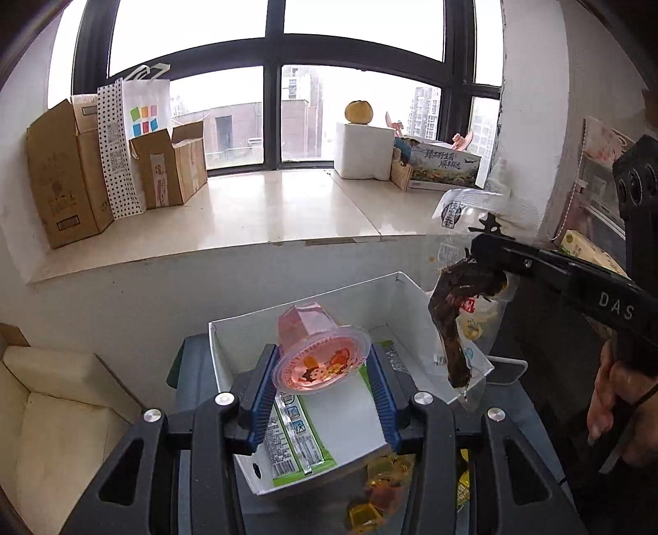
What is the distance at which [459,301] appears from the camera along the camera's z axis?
0.520 ft

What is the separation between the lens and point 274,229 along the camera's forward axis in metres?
0.450

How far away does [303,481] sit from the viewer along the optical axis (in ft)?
0.516

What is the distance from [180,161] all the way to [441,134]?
38.52 inches

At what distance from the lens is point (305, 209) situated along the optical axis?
20.93 inches

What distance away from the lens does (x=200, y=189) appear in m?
0.667

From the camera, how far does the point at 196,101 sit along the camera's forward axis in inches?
24.58

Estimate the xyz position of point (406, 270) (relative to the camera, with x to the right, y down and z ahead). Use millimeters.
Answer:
(173, -31, 511)

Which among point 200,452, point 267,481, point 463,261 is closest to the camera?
point 200,452

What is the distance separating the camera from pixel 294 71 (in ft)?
2.092

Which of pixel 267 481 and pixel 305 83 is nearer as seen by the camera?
pixel 267 481

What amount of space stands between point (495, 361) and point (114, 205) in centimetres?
92.5

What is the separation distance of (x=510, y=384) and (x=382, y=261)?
1.132 ft

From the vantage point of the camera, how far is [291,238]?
1.403ft

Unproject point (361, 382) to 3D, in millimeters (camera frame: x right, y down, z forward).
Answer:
(54, 144, 351)

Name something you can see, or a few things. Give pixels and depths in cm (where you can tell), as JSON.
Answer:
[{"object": "open white box", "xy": [411, 296], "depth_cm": 36.6}, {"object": "clear snack packet", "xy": [457, 317]}, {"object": "pink jelly cup", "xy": [318, 353], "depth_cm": 10.3}]

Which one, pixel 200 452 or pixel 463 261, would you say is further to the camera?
pixel 463 261

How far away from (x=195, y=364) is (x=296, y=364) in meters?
0.348
